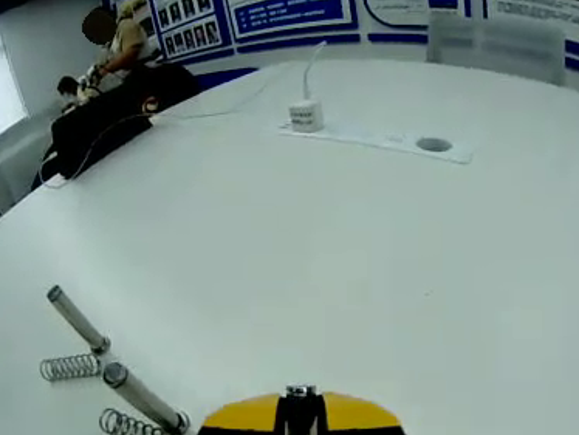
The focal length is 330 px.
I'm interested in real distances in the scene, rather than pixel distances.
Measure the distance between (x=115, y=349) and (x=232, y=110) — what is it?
51.8 cm

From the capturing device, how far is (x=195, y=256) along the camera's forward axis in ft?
0.835

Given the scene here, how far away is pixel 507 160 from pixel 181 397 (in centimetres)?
36.9

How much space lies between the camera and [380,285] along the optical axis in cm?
19.5

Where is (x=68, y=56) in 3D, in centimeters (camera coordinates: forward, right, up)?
(326.4, -298.8, 223.7)

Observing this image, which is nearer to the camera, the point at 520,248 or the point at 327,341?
the point at 327,341

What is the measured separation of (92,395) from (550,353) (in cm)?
27.6

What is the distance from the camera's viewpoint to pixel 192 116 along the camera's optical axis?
2.128 ft

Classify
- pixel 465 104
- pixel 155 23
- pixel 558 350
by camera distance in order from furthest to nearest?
pixel 155 23
pixel 465 104
pixel 558 350

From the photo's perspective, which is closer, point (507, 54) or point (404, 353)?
point (404, 353)

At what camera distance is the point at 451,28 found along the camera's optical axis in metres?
0.757

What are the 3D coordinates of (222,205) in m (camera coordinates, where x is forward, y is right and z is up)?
(0.313, -0.066, 0.012)

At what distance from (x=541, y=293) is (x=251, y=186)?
275mm

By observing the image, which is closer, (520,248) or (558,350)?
(558,350)

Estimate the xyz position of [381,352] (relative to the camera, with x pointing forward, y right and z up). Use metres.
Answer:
(0.156, 0.048, -0.071)

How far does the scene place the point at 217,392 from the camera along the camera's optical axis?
0.153 m

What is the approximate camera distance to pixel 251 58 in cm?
264.5

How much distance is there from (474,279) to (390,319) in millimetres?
64

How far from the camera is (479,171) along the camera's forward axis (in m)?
0.285

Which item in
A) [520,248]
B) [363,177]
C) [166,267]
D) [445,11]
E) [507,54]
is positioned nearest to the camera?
[520,248]

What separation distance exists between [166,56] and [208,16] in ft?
3.132

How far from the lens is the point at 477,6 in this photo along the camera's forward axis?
1.350m

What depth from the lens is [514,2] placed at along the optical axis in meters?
1.184
